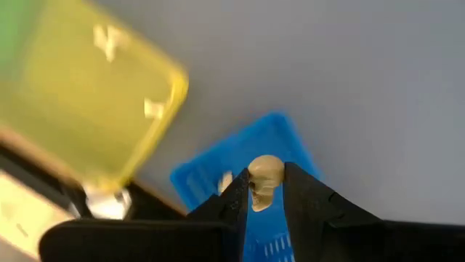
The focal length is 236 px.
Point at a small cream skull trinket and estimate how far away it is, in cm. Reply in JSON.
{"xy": [264, 182], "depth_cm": 10.1}
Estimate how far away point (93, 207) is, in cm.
26.1
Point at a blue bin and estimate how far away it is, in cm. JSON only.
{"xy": [240, 156], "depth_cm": 24.7}
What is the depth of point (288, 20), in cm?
21.6
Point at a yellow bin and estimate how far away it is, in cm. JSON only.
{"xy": [109, 95], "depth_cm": 25.1}
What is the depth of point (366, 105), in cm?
22.9
